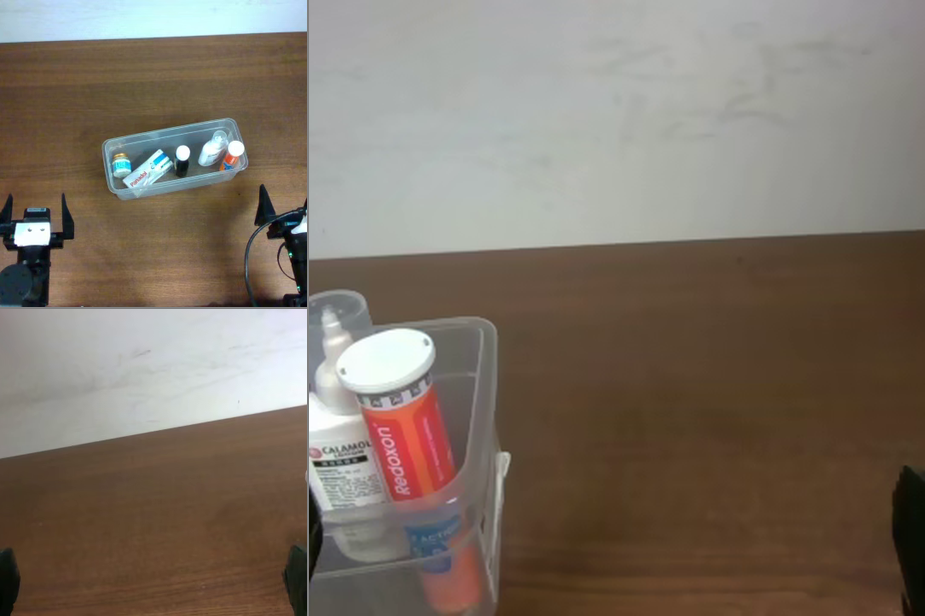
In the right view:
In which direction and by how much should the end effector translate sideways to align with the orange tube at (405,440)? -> left: 66 mm
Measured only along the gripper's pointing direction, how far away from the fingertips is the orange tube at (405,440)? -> around 92 mm
